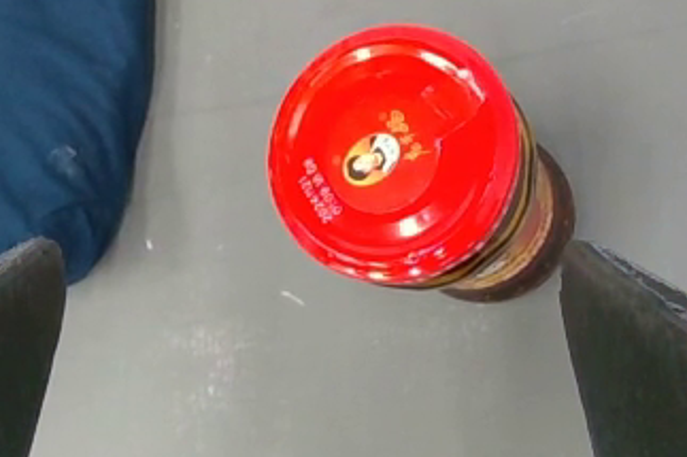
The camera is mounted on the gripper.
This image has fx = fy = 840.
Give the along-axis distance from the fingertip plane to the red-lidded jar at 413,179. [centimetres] Approximately 4.3 centimetres
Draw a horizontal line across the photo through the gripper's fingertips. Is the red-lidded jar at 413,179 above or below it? Above
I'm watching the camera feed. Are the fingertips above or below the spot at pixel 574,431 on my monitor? Above
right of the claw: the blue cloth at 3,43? Nope
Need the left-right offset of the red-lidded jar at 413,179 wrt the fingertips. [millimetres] Right 24 millimetres
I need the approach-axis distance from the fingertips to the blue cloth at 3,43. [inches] Approximately 8.3 inches
